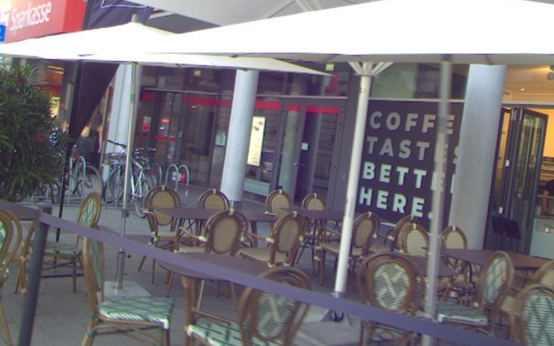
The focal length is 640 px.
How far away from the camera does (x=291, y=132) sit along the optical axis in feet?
60.5

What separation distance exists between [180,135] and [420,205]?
921 cm

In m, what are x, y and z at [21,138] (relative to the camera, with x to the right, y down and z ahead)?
(-2.25, -0.30, 5.58)

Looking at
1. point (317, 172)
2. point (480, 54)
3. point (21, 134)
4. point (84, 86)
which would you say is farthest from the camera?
point (317, 172)

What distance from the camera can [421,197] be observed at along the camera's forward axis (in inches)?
467

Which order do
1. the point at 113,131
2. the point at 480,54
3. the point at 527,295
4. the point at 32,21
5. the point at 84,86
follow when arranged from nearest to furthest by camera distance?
the point at 480,54, the point at 527,295, the point at 84,86, the point at 113,131, the point at 32,21

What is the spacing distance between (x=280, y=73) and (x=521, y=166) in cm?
995

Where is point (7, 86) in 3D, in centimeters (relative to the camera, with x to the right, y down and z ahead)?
(-248, -77, 580)

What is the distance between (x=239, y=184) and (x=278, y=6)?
18.1 ft

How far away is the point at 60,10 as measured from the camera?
623 inches

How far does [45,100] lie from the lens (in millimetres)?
5937

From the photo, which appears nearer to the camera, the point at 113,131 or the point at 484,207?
the point at 484,207

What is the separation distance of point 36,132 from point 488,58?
4775mm

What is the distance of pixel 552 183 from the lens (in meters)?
13.3

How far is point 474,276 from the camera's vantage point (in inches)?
239

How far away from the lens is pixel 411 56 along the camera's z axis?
1970 millimetres

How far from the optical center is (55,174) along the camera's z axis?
6135 mm

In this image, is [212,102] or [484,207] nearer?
[484,207]

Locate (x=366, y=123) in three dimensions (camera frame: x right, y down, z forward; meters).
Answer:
(0.73, -0.40, 5.27)

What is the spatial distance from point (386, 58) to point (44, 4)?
55.6 feet

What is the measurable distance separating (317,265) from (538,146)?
5.06 meters

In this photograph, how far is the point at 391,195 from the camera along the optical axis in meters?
12.4

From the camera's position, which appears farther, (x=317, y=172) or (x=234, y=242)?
(x=317, y=172)
